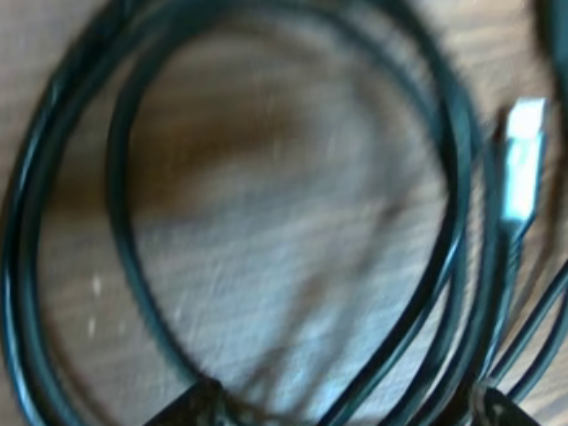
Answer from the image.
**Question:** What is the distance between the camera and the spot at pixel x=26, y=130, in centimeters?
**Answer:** roughly 11.9 centimeters

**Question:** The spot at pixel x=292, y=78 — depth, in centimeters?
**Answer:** roughly 12.0 centimeters

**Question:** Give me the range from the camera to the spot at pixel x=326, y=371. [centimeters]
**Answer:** roughly 14.3 centimeters

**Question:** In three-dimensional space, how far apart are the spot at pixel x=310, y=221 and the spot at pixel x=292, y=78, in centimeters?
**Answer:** roughly 3.4 centimeters

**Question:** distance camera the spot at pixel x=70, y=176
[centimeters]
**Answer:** roughly 12.3 centimeters

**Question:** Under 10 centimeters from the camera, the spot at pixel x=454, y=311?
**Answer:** no

